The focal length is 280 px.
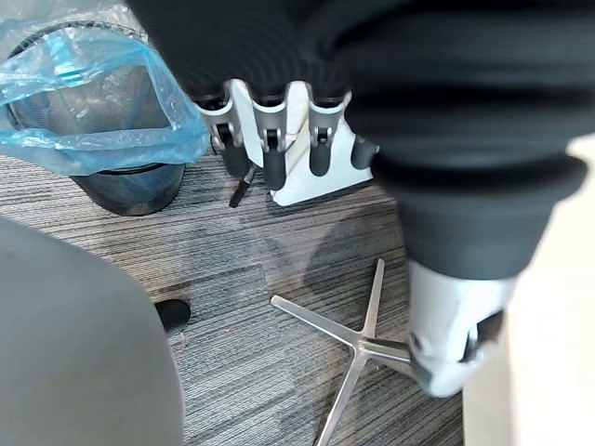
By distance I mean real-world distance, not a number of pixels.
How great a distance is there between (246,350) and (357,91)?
61.8 cm

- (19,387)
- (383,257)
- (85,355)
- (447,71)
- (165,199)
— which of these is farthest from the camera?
(383,257)

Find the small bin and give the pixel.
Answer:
(89, 112)

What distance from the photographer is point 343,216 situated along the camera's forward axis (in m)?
0.772

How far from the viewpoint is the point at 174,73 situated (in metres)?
0.079

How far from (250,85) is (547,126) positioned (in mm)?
68

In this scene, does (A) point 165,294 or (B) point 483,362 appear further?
(A) point 165,294

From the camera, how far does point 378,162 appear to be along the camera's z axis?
0.065m

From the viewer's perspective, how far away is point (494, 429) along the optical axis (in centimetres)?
12.9

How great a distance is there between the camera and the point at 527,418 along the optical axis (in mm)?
111

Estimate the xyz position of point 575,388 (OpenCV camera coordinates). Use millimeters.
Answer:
(102, 60, 105)

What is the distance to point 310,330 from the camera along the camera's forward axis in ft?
2.163

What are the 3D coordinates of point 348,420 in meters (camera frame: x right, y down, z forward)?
(0.095, 0.423, 0.627)

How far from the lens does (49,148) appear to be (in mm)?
265

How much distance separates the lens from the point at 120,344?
0.154m

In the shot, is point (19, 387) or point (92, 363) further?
point (92, 363)

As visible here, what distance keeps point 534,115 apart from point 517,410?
4.91 inches

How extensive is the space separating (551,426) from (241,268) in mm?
572
